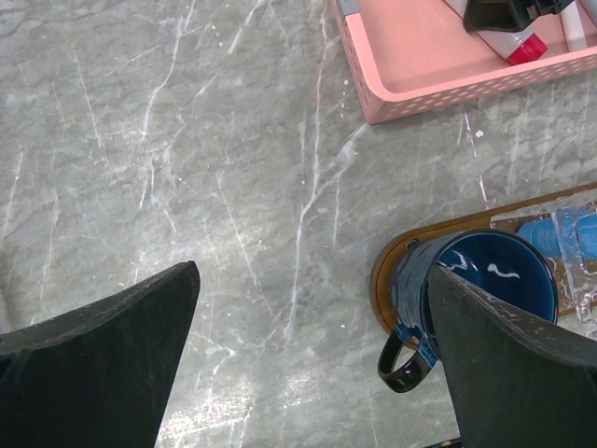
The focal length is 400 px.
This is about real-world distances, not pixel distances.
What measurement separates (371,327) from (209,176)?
186 millimetres

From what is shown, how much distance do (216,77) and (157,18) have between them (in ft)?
0.233

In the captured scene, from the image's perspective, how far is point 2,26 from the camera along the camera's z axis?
1.129 feet

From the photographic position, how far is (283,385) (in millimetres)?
334

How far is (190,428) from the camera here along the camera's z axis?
330mm

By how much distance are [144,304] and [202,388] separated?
9.92 inches

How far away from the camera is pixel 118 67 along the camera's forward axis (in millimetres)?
345

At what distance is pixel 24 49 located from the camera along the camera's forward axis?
0.344 m

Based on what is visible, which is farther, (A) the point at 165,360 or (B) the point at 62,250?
(B) the point at 62,250

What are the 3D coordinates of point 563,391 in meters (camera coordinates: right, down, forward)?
(0.043, 0.027, 0.061)

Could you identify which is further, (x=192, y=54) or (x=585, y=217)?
(x=192, y=54)

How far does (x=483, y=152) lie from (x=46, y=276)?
15.04 inches

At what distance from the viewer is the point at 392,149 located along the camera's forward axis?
1.140 ft

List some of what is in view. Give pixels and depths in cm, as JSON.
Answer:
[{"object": "tray", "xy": [381, 285], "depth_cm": 31.2}, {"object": "dark blue mug", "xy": [493, 280], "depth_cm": 27.5}]

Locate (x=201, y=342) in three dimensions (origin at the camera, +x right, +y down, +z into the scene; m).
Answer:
(-0.079, 0.096, 0.334)

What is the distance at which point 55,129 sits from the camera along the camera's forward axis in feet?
1.117

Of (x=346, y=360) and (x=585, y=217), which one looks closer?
(x=585, y=217)

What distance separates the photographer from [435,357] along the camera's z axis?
9.09 inches
